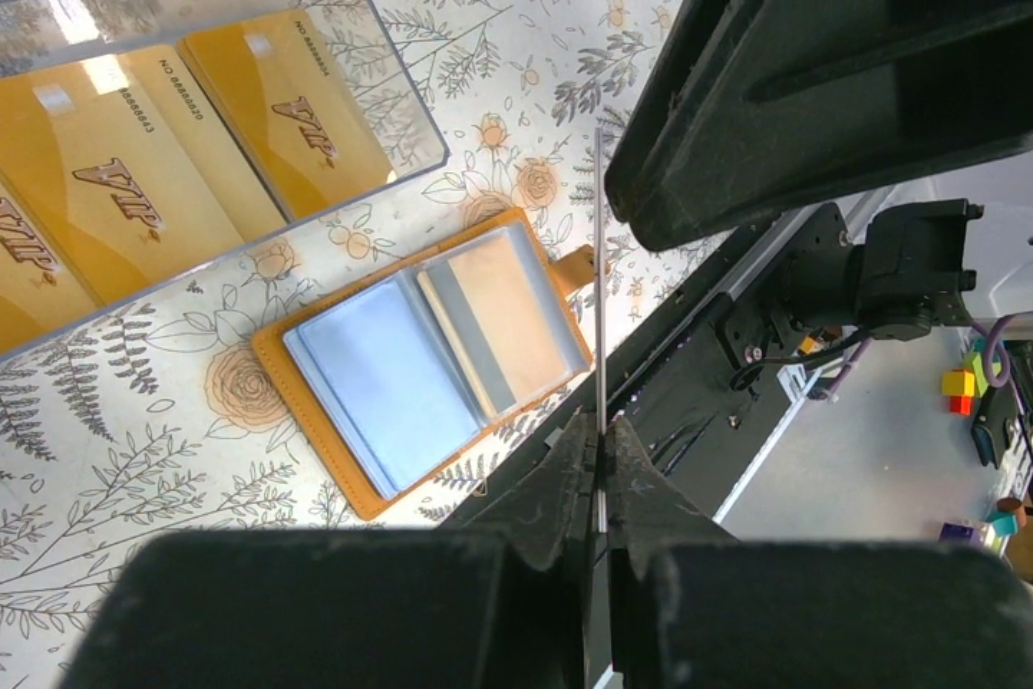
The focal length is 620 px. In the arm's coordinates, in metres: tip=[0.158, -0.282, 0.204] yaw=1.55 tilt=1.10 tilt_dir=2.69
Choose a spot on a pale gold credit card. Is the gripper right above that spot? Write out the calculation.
Pale gold credit card: pixel (261, 61)
Spot straight below the gripper: (356, 411)
Error right in the image: about -0.047 m
Error up in the image: about 0.153 m
Image right, in the arm's axes = (cos(yaw), sin(yaw)) = (cos(1.55), sin(1.55)) = (0.021, 1.000)
Image up, in the arm's axes = (-sin(yaw), cos(yaw)) = (-1.000, 0.021)
Move = error right * image right + error up * image up = -0.047 * (0.021, 1.000) + 0.153 * (-1.000, 0.021) = (-0.154, -0.044) m
Target = tip + move = (0.158, -0.282) + (-0.154, -0.044) = (0.004, -0.326) m
Length of the move = sqrt((-0.154)^2 + (-0.044)^2) = 0.160 m
Lined up (within 0.02 m)? 0.160 >= 0.02, so no
